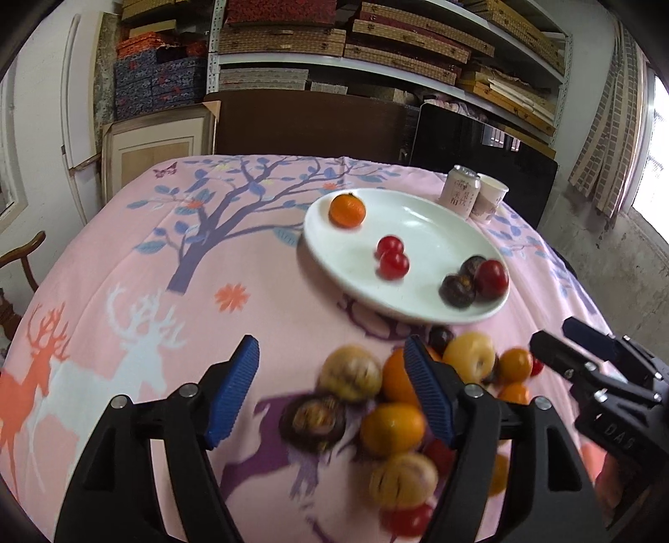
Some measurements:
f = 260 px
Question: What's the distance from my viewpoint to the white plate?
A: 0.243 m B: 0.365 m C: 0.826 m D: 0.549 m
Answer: B

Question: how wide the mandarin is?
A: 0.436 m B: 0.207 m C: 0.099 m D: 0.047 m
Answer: D

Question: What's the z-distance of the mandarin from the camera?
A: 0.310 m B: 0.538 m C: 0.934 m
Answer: A

